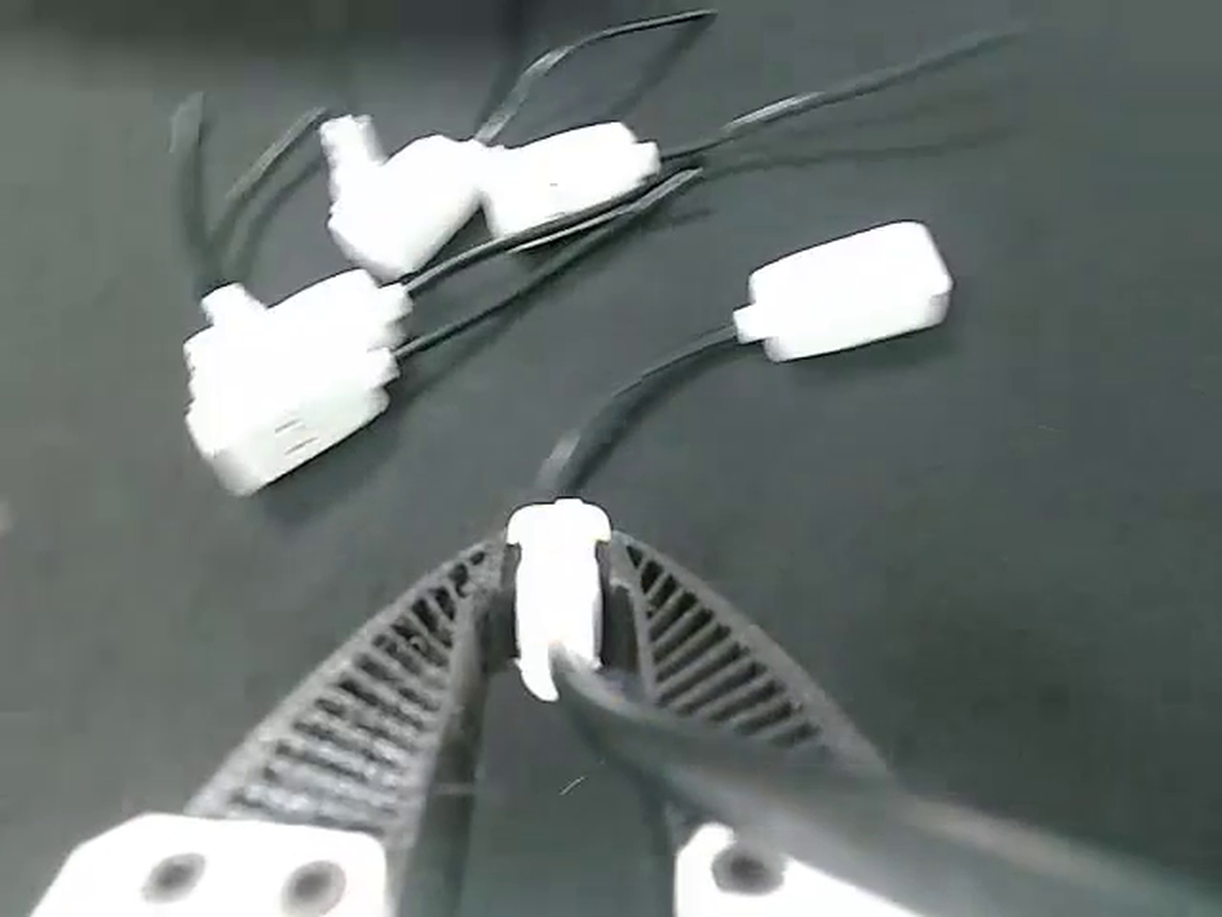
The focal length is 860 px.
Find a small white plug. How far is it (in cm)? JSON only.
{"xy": [558, 575], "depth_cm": 11.3}
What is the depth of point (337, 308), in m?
0.28
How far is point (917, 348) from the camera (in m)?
0.27
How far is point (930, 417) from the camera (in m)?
0.26
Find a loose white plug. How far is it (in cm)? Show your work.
Pixel: (844, 293)
Opposite edges: (826, 243), (854, 346)
Apparent size = sqrt((854 - 826)**2 + (346 - 243)**2) = 107 px
True size ~ 3.3 cm
Distance = focal length * true size / apparent size = 860 * 3.3 / 107 = 26.5 cm
